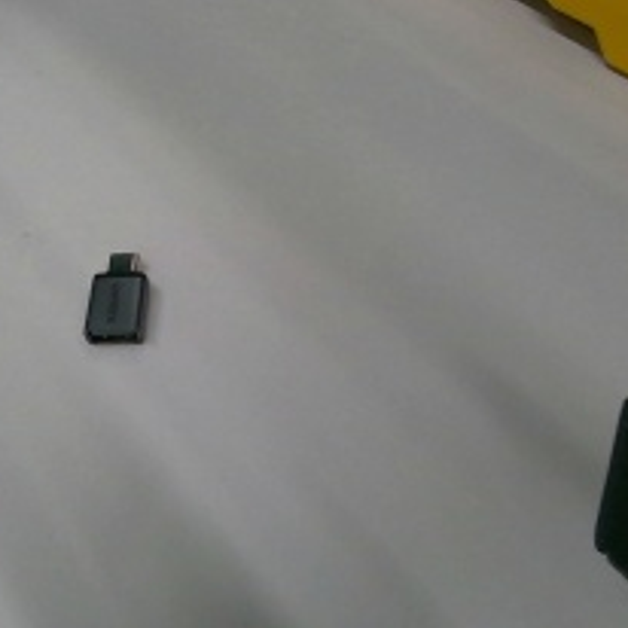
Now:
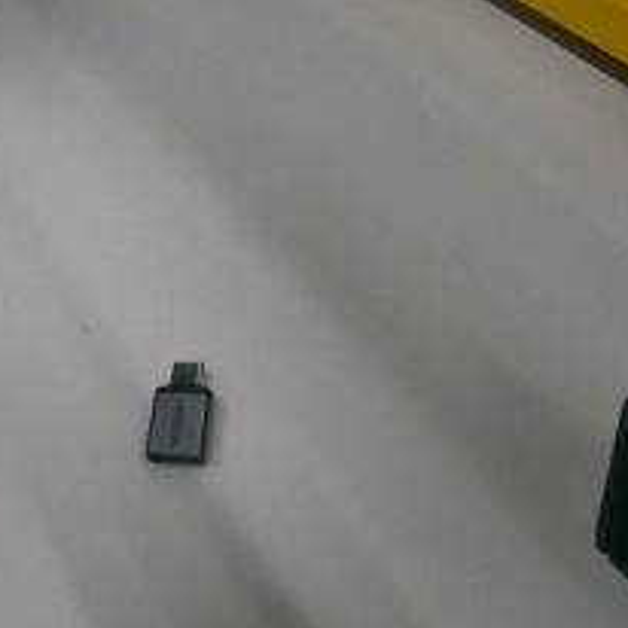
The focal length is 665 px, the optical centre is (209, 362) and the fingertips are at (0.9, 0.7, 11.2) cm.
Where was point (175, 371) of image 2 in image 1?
[112, 261]
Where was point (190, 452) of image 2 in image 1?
[126, 329]
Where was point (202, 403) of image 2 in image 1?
[137, 285]
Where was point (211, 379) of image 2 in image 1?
[147, 268]
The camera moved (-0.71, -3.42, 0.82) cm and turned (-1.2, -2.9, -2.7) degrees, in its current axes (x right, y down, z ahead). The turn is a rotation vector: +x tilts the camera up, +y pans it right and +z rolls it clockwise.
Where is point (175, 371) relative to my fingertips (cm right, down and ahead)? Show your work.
In image 1: (112, 261)
Lens distortion: small
Corrected for the turn = (112, 261) rotated by (1.2, 2.9, 2.7) degrees = (151, 244)
Shift in y = 244 - 371 = -127 px
Pixels from centre = 244 - 362 = -118 px
Depth = (focal length * move down - pixels from centre * move ahead) / shift = (665 * (-3.42) - (-118) * 0.82) / (-127) = (-2274.3 - (-96.76)) / (-127) = -2177.54 / (-127) = 17.1 cm
Right of the camera = (x - centre x) * depth / focal length = (175 - 209) * 17.1 / 665 = -0.9 cm
Down from the camera = (y - centre y) * depth / focal length = (371 - 362) * 17.1 / 665 = 0.2 cm
From the fingertips = (right, down, depth) - fingertips = (-0.9, 0.2, 17.1) - (0.9, 0.7, 11.2) = (-1.8, -0.5, 5.9) cm
Is that point where the fingertips would close? no
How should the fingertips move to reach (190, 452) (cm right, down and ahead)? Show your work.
In image 1: (126, 329)
Lens distortion: small
Corrected for the turn = (126, 329) rotated by (1.2, 2.9, 2.7) degrees = (162, 312)
Shift in y = 312 - 452 = -140 px
Pixels from centre = 312 - 362 = -50 px
Depth = (focal length * move down - pixels from centre * move ahead) / shift = (665 * (-3.42) - (-50) * 0.82) / (-140) = (-2274.3 - (-41)) / (-140) = -2233.3 / (-140) = 16.0 cm
Right of the camera = (x - centre x) * depth / focal length = (190 - 209) * 16.0 / 665 = -0.5 cm
Down from the camera = (y - centre y) * depth / focal length = (452 - 362) * 16.0 / 665 = 2.2 cm
From the fingertips = (right, down, depth) - fingertips = (-0.5, 2.2, 16.0) - (0.9, 0.7, 11.2) = (-1.4, 1.5, 4.8) cm
Is that point where the fingertips would close? no
